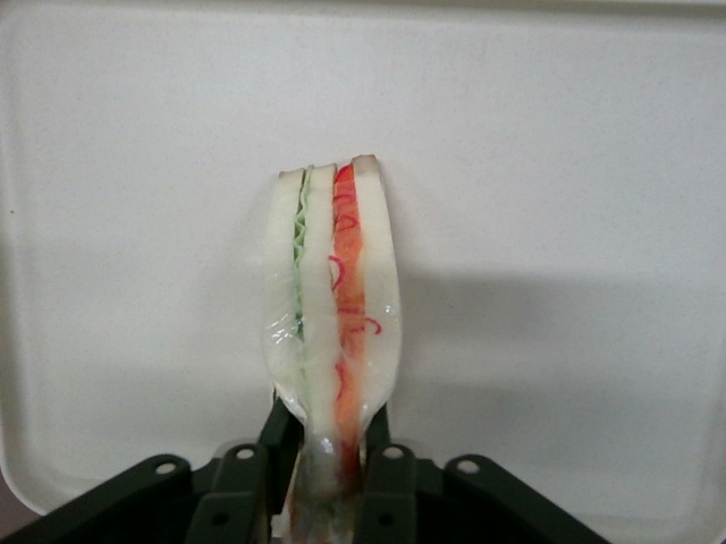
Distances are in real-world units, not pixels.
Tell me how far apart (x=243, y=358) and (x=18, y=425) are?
13.0 cm

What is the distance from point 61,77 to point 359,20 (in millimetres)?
140

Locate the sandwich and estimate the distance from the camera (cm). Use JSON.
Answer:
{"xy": [328, 295], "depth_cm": 14.0}

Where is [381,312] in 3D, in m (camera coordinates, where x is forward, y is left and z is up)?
(0.140, -0.005, -0.011)

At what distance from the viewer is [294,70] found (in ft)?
0.654

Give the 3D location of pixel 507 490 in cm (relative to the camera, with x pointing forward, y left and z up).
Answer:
(10.0, -3.2, -4.9)

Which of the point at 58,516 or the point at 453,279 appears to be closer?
the point at 58,516

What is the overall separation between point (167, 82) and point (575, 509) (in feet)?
0.985

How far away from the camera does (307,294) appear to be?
14.1cm

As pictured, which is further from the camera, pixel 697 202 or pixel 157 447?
pixel 157 447

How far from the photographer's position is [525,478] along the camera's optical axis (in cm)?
23.5

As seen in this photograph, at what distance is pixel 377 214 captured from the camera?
15.9cm

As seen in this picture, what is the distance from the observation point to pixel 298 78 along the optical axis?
20.0 centimetres

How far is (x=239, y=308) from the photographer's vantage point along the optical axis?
0.222 m

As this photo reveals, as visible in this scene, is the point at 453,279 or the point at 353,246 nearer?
the point at 353,246

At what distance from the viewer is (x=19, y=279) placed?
0.222m

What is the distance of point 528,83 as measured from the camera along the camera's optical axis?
0.648ft

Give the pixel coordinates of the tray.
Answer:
(567,169)

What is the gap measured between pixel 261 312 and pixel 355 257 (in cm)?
9.3
